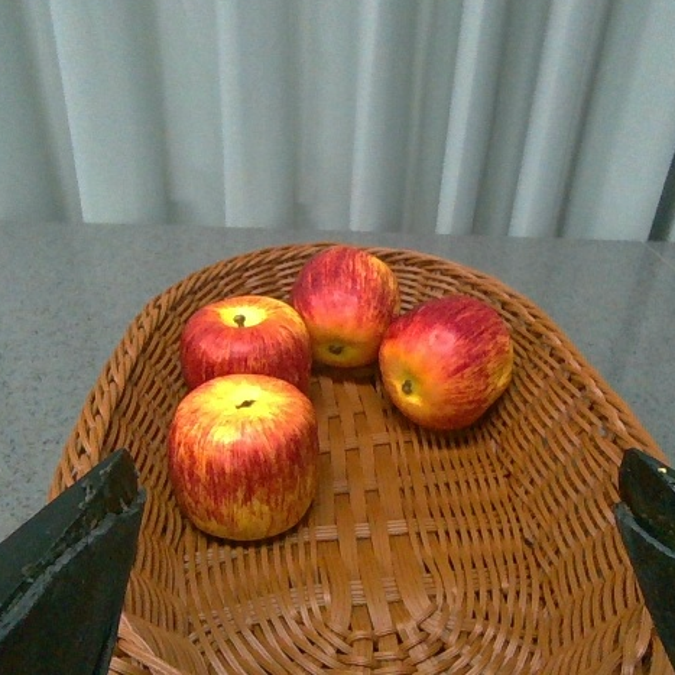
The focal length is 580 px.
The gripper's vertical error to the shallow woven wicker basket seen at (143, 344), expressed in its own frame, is 0.09 meters down.
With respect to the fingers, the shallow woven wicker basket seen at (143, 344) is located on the left.
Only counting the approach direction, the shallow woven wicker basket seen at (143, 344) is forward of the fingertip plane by 0.19 meters.
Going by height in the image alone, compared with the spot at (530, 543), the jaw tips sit higher.
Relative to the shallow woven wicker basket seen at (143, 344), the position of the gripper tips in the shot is lower.
